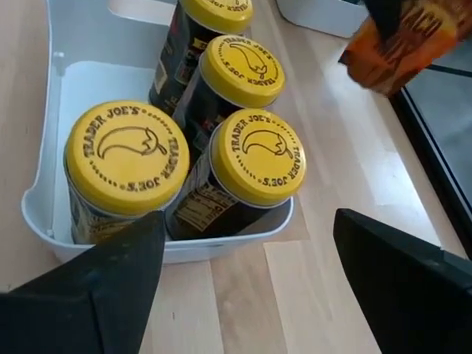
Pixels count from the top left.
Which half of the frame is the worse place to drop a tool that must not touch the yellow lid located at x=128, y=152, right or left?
left
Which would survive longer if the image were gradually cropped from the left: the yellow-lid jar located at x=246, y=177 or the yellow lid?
the yellow-lid jar
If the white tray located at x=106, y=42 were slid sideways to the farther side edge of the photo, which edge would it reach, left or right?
right
